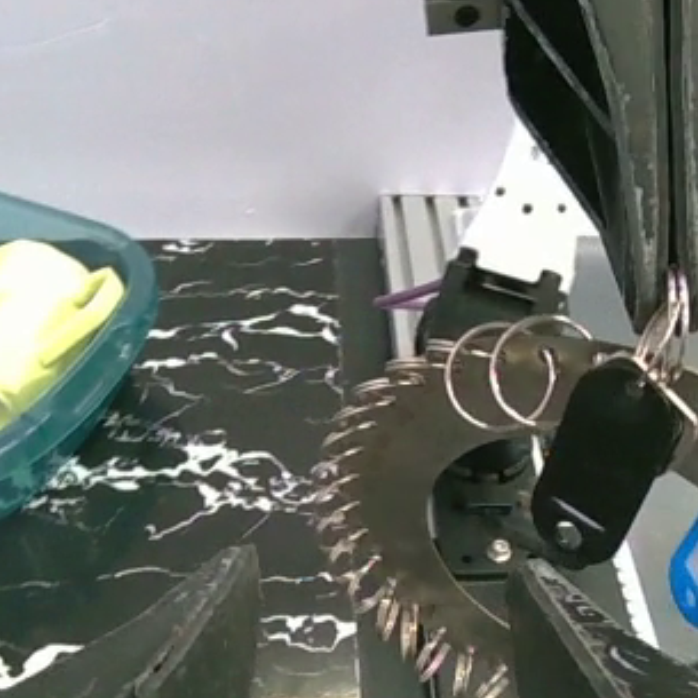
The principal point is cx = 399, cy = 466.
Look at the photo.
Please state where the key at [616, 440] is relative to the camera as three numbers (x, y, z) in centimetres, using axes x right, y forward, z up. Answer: (4.3, 17.6, 0.5)
